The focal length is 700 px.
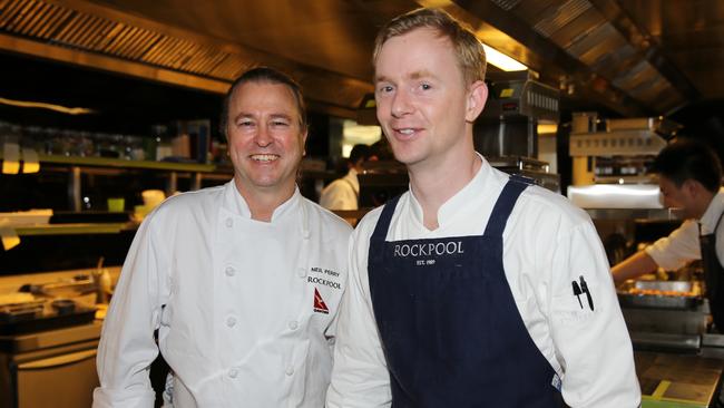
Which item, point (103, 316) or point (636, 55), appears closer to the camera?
point (103, 316)

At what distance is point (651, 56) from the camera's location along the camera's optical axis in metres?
5.28

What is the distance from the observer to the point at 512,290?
145cm

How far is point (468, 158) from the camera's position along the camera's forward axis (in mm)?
1568

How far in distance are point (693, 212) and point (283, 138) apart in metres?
2.69

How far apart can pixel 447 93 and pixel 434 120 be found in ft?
0.21

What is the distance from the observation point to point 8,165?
4008 mm

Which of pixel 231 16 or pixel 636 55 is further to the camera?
pixel 636 55

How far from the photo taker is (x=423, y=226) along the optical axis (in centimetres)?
160

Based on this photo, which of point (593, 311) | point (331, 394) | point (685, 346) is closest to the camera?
point (593, 311)

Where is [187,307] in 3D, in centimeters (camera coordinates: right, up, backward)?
(-47, -28, -192)

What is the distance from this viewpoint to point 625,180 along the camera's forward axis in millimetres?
4582

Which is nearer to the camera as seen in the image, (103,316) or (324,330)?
(324,330)

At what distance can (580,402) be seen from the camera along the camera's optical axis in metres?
1.37

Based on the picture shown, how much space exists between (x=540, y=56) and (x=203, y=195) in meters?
2.21

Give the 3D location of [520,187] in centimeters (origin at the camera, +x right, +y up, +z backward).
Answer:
(35, 4, -154)

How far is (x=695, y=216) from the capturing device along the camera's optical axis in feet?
12.4

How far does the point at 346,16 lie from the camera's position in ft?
11.4

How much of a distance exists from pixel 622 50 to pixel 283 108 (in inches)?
136

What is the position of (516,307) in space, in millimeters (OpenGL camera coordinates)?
(315, -211, -1439)

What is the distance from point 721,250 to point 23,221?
3845 millimetres

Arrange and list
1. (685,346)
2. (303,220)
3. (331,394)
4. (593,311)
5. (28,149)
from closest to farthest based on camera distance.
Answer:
(593,311) < (331,394) < (303,220) < (685,346) < (28,149)

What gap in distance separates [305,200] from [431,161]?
2.43 feet
